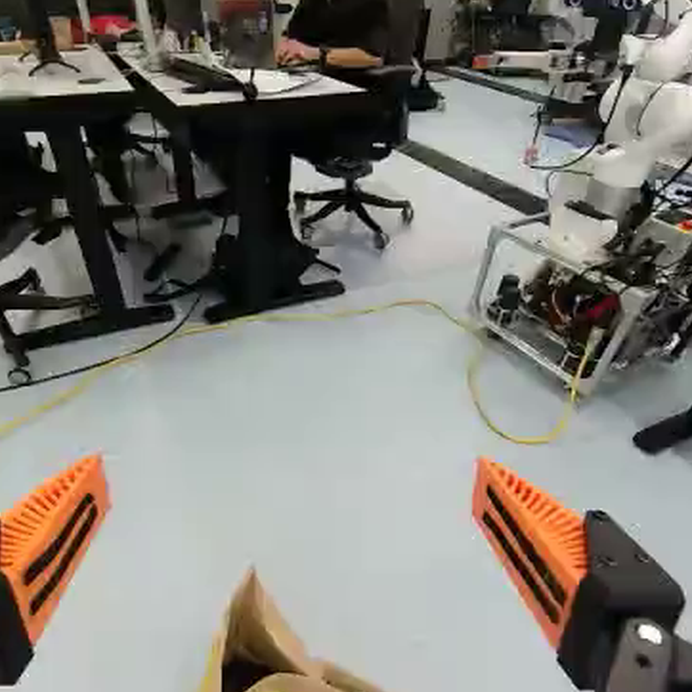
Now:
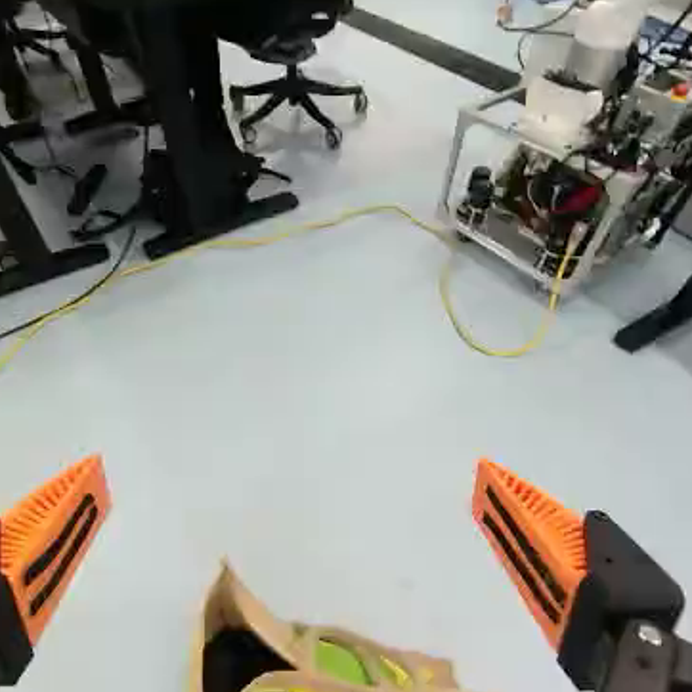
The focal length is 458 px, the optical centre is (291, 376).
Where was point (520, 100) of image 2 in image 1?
[546, 222]
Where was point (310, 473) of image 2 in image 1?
[332, 526]
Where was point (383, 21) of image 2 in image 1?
[432, 152]
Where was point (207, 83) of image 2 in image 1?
[279, 188]
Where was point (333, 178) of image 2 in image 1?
[377, 273]
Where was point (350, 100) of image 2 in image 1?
[398, 212]
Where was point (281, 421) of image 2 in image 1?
[310, 476]
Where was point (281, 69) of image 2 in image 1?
[341, 182]
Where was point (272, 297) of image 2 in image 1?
[313, 367]
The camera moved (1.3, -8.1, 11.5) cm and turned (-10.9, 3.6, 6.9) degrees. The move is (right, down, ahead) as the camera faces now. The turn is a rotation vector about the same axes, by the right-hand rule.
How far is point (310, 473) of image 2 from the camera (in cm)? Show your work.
Match in image 1: (332, 526)
Lens distortion: small
Corrected for the turn = (332, 526) rotated by (10.9, -3.6, -6.9) degrees = (314, 430)
Parallax in y = 430 - 473 = -43 px
Pixels from centre = 430 - 376 = 54 px
Depth = (focal length * move down - pixels from centre * move ahead) / parallax = (458 * (-8.1) - 54 * 11.5) / (-43) = (-3709.8 - 621) / (-43) = -4330.8 / (-43) = 100.7 cm
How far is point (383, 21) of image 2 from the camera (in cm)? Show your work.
Match in image 1: (432, 152)
Lens distortion: small
Corrected for the turn = (432, 152) rotated by (10.9, -3.6, -6.9) degrees = (380, 20)
Parallax in x = 380 - 383 = -3 px, too small to triangulate
Depth ~ 288.2 cm
